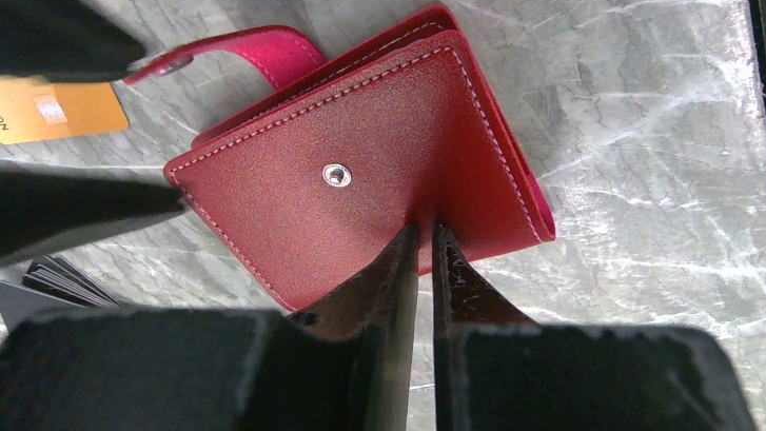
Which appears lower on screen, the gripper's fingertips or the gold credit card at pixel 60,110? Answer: In the camera image, the gripper's fingertips appear lower than the gold credit card at pixel 60,110.
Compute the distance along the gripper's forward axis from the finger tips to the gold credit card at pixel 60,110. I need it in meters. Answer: The gold credit card at pixel 60,110 is 0.040 meters ahead.
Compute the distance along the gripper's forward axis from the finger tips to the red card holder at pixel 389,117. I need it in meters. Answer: The red card holder is 0.011 meters ahead.
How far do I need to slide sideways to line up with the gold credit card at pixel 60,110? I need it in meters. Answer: 0.133 meters to the left to line up with the gold credit card at pixel 60,110.
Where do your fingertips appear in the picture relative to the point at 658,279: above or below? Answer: In the picture, the fingertips are above the point at 658,279.
